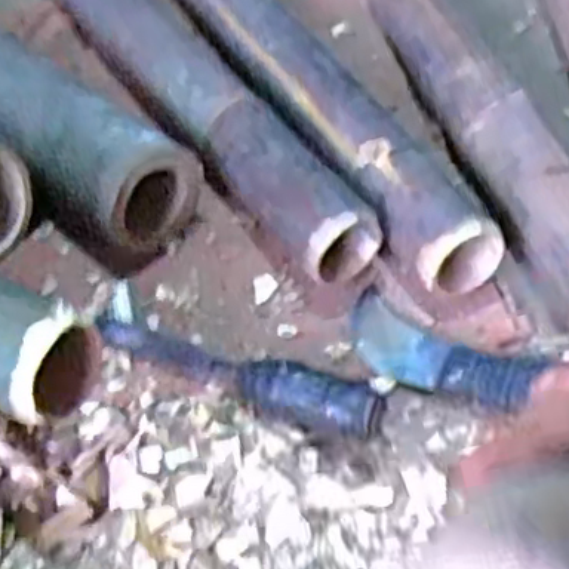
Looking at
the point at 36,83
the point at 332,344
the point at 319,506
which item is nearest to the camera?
the point at 319,506

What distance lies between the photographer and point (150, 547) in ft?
1.67

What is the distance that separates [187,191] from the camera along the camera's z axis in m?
0.63

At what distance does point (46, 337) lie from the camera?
17.70 inches

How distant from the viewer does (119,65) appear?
2.482 feet

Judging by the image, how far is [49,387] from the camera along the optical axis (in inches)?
17.98

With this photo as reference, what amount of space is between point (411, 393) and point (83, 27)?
18.70 inches

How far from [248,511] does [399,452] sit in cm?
9.5

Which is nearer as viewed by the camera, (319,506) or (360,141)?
(319,506)

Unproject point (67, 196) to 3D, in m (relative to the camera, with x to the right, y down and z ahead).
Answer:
(-0.148, -0.060, 0.634)

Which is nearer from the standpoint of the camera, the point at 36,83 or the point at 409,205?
the point at 409,205

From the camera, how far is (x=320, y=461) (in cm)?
53.4

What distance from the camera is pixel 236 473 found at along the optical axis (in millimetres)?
530

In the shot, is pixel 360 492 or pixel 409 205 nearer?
pixel 360 492

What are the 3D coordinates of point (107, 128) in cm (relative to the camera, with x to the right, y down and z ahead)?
(-11.8, -10.4, 62.2)

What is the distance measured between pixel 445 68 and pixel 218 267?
0.730 ft

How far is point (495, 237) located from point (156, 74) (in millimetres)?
287

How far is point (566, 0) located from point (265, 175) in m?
0.28

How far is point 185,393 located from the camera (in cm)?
56.2

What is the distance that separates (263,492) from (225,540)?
3.4 centimetres

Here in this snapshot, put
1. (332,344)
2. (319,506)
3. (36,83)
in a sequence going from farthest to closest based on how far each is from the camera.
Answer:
(36,83) → (332,344) → (319,506)

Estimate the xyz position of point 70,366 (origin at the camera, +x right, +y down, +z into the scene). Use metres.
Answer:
(-0.107, 0.041, 0.461)

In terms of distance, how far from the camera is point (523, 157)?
2.054ft
